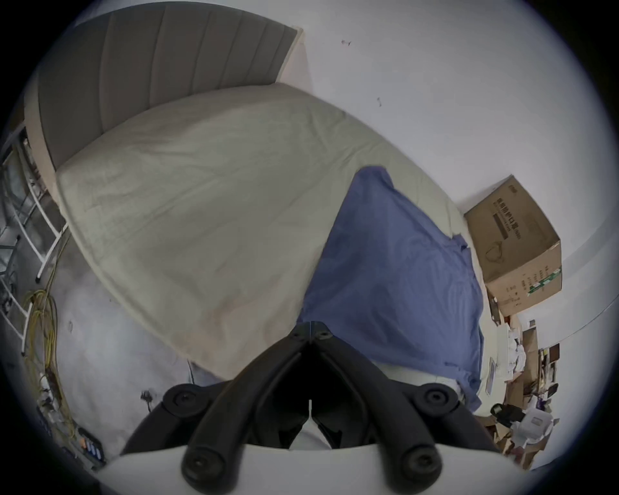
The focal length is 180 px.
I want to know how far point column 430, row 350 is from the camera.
About 11.3 inches from the camera.
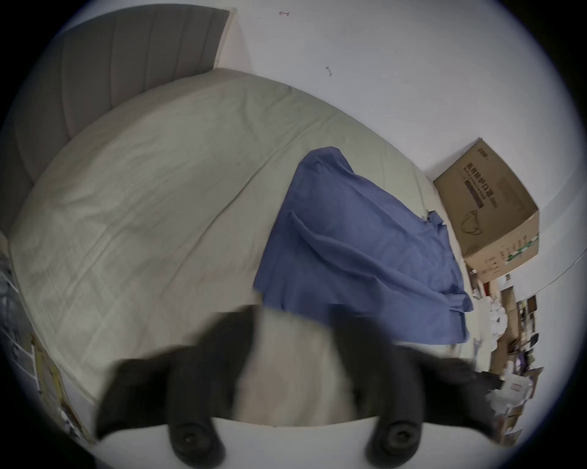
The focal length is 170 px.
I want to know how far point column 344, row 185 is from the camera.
About 14.9 inches from the camera.
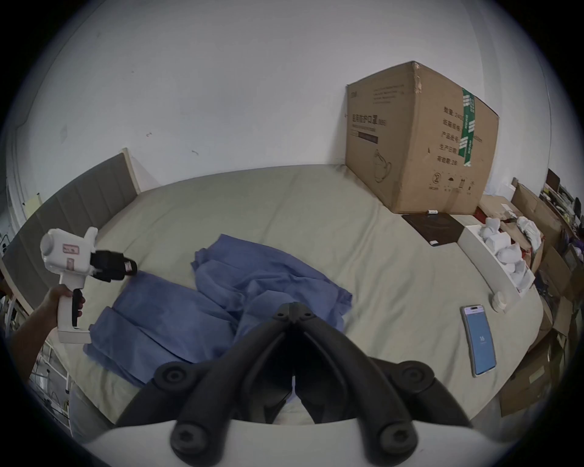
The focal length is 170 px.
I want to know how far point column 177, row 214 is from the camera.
About 22.9 inches from the camera.
